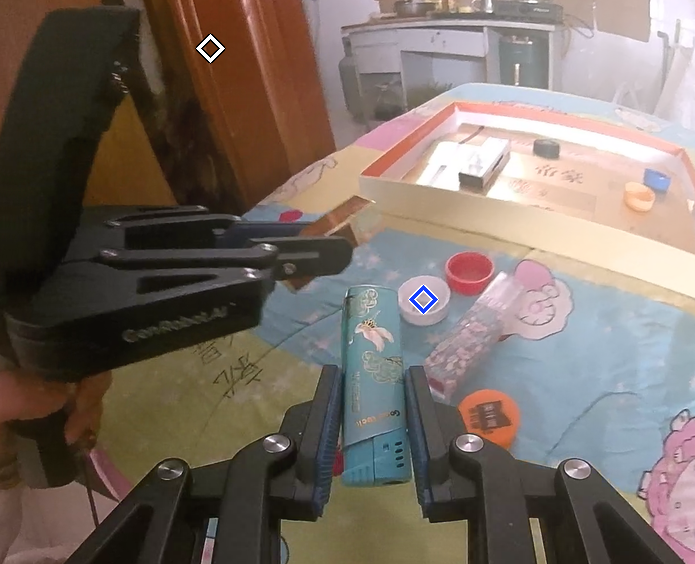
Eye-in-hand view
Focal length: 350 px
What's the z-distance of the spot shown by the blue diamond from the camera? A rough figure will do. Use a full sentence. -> The spot shown by the blue diamond sits 201 mm from the camera.
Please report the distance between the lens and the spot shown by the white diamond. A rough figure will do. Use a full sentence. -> The camera sees the spot shown by the white diamond at a depth of 255 mm.
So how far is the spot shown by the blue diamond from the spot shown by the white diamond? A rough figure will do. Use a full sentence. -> The direct distance between the spot shown by the blue diamond and the spot shown by the white diamond works out to 290 mm.
